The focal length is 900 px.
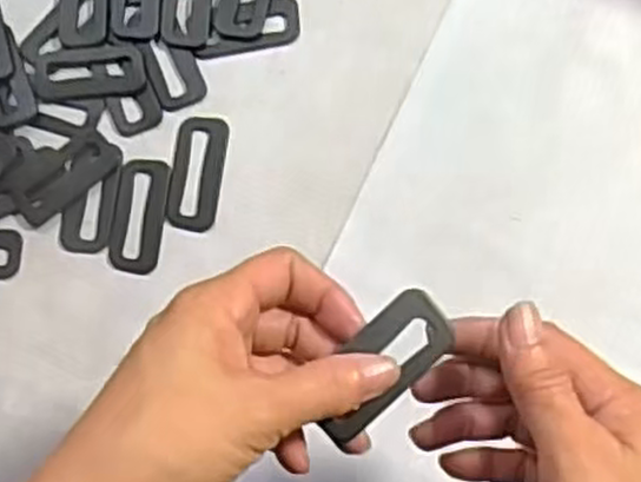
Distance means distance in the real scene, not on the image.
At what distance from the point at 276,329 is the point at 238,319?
30mm

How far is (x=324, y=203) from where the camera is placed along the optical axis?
470 millimetres

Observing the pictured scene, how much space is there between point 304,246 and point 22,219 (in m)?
0.152

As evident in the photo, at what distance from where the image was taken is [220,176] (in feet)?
1.556

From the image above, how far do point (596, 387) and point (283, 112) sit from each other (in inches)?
9.45

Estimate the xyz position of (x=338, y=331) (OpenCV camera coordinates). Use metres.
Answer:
(0.006, 0.033, 0.321)

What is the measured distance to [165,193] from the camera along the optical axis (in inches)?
18.65

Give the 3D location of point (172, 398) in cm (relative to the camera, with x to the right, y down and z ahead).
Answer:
(-4.5, 4.8, 26.7)

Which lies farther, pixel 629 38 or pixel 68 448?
pixel 629 38

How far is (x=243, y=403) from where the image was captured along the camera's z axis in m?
0.273

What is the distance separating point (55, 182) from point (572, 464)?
0.313m

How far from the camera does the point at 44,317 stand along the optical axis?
464 millimetres

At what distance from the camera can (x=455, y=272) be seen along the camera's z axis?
460 millimetres

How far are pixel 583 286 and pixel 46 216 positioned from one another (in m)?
0.281

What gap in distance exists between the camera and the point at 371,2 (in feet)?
1.593

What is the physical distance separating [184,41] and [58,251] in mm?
131

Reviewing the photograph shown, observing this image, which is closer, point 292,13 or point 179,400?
point 179,400

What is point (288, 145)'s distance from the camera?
476 millimetres

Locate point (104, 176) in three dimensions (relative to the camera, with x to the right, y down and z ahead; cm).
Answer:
(-11.5, -3.5, 47.5)

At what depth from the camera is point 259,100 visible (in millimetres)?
480

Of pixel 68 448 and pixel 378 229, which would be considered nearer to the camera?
pixel 68 448
